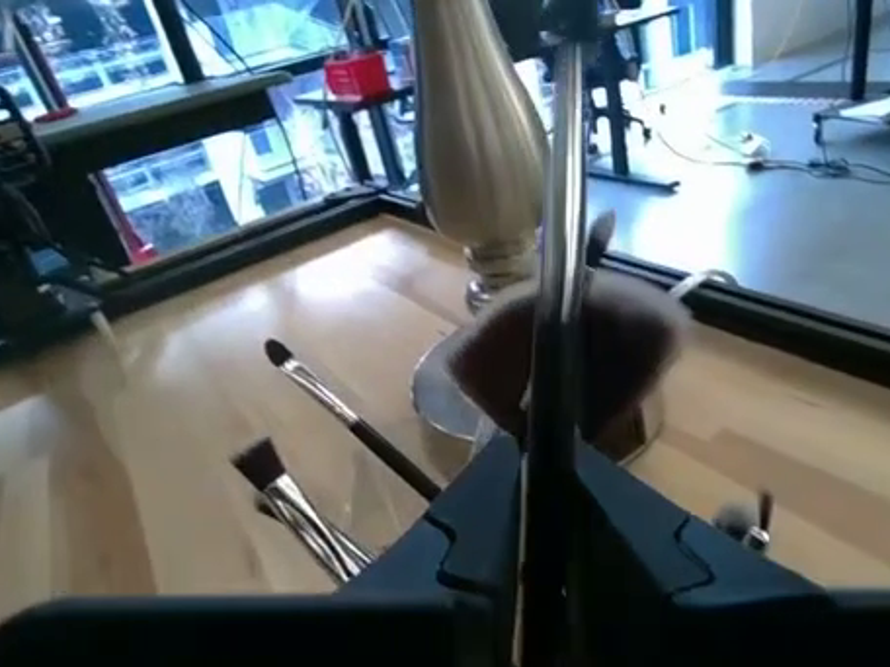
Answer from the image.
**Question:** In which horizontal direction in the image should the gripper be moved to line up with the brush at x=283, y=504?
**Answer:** Left

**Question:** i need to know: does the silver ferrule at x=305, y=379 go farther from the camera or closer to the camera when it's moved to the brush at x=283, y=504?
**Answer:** Closer

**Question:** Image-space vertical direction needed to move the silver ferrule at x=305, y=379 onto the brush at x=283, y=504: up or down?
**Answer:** Down

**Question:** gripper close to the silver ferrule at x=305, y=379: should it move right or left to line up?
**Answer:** Left

